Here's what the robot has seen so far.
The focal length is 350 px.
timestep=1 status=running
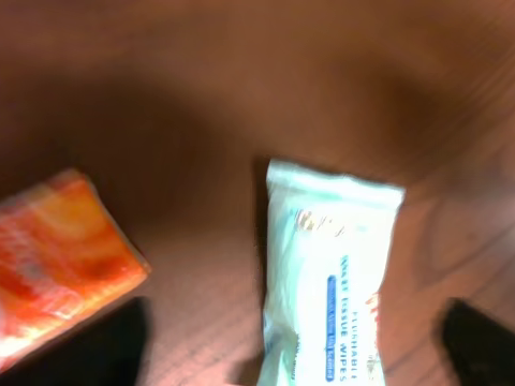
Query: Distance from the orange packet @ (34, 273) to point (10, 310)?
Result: 15 millimetres
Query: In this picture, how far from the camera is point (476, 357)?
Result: 74 millimetres
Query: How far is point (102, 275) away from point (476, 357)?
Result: 141 millimetres
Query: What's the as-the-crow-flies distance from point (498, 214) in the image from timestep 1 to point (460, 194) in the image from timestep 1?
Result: 38 millimetres
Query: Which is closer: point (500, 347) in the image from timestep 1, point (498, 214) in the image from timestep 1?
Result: point (500, 347) in the image from timestep 1
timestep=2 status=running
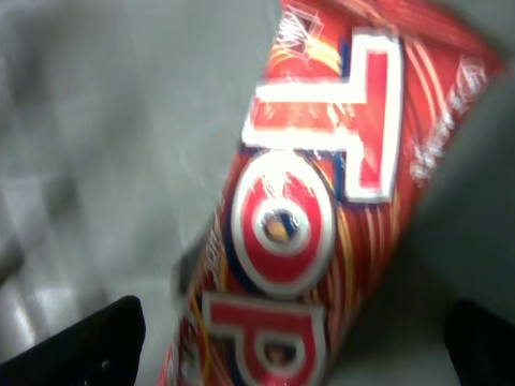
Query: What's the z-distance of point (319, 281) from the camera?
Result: 78 millimetres
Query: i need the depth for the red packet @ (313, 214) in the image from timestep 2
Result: 74 millimetres
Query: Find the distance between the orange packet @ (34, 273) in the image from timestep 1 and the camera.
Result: 146 millimetres
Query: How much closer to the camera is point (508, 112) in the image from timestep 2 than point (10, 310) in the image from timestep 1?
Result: 65 millimetres
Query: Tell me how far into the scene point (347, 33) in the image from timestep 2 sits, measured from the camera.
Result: 67 millimetres
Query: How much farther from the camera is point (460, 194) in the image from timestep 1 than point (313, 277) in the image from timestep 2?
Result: 157 millimetres
